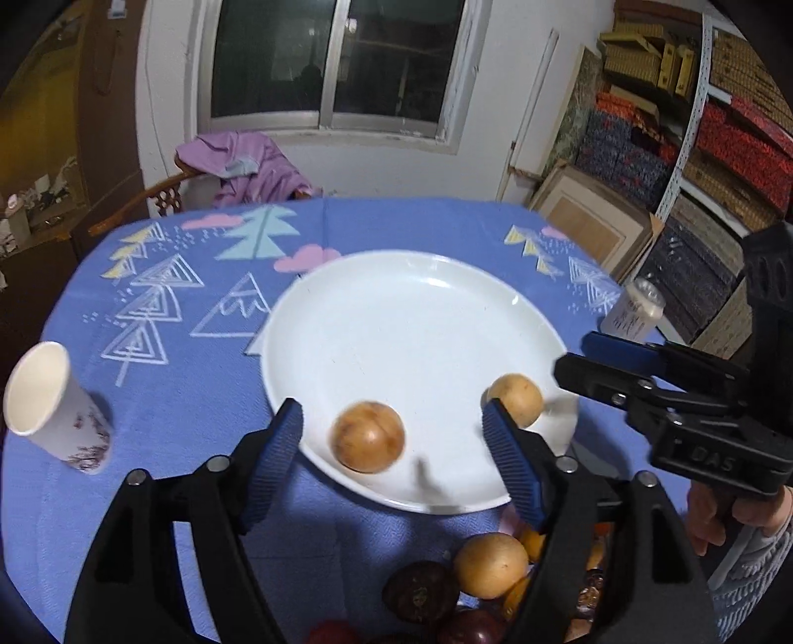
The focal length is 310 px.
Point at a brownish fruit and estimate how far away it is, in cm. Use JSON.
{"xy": [367, 437], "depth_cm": 15.8}
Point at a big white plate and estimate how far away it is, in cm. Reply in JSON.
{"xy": [411, 332], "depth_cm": 27.6}
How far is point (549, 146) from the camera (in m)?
1.19
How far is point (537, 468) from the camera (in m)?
0.07
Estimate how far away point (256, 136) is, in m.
0.74
